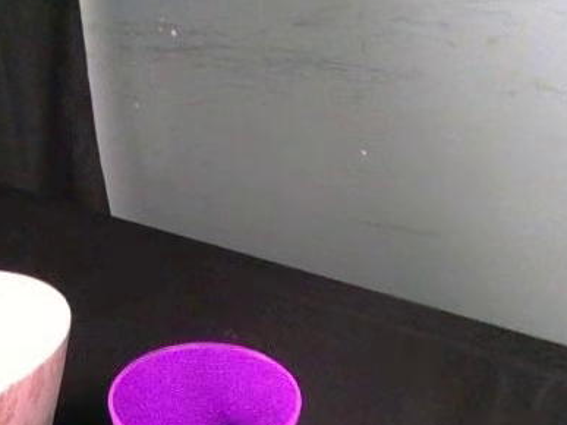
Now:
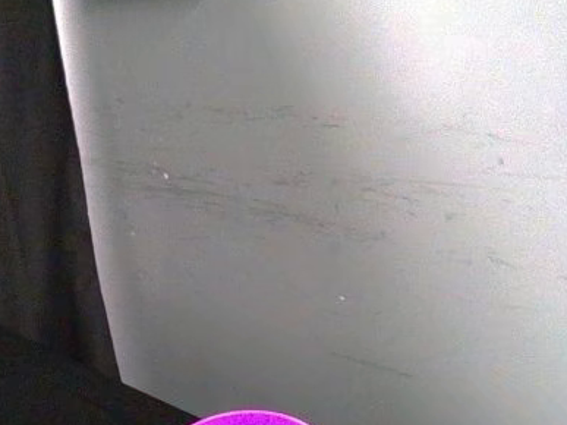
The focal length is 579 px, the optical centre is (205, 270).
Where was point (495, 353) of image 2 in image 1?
[536, 198]
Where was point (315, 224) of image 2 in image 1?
[338, 69]
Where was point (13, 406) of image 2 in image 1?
[2, 232]
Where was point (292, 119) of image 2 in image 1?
out of view
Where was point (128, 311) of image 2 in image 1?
[129, 196]
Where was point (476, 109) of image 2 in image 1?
out of view
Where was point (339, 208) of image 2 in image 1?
[366, 46]
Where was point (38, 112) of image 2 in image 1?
out of view
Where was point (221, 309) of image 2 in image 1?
[231, 181]
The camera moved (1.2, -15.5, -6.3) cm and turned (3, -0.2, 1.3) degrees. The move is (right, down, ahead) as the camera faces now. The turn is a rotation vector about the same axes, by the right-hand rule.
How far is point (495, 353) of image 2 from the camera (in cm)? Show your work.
Same point in image 1: (536, 198)
Lens distortion: small
Without the rotation = (536, 198) rotated by (-3, 0.2, -1.3) degrees = (536, 221)
Shift in y = 221 − 353 = -132 px
Pixels from centre = 221 − 270 = -49 px
Depth = (focal length × move down − pixels from centre × move ahead) ÷ shift = (579 × (-15.5) − (-49) × (-6.3)) ÷ (-132) = (-8974.5 − 308.7) ÷ (-132) = -9283.2 ÷ (-132) = 70.3 cm
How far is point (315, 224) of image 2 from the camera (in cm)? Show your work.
Same point in image 1: (338, 69)
Lens distortion: small
Without the rotation = (338, 69) rotated by (-3, 0.2, -1.3) degrees = (334, 99)
Shift in y = 99 − 224 = -125 px
Pixels from centre = 99 − 270 = -171 px
Depth = (focal length × move down − pixels from centre × move ahead) ÷ shift = (579 × (-15.5) − (-171) × (-6.3)) ÷ (-125) = (-8974.5 − 1077.3) ÷ (-125) = -10051.8 ÷ (-125) = 80.4 cm
